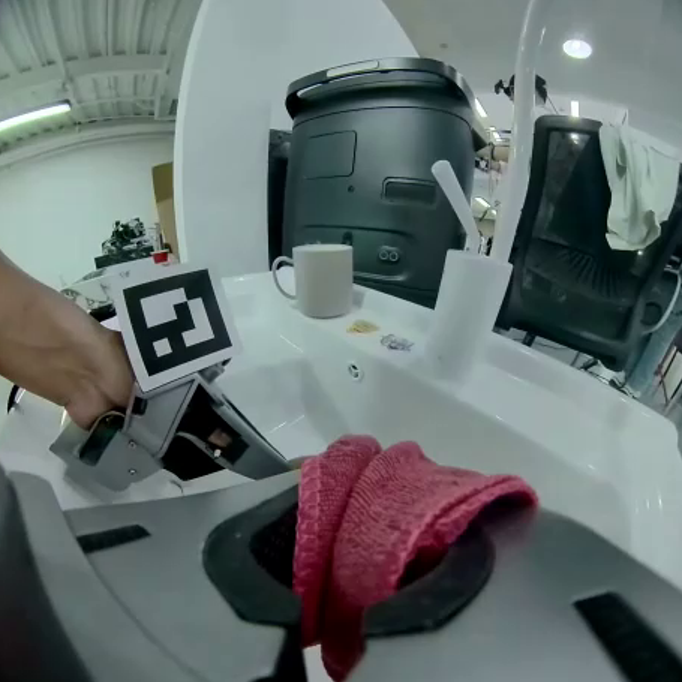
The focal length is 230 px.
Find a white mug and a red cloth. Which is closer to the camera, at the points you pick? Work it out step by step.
White mug: pixel (324, 266), depth ≈ 28.1 cm
Red cloth: pixel (373, 508), depth ≈ 6.3 cm
Depths: 6.3 < 28.1
Closer: red cloth
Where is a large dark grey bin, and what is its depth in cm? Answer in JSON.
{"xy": [354, 200], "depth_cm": 51.4}
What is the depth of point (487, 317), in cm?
16.9
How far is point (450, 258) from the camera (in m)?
0.175
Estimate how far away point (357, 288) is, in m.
0.355
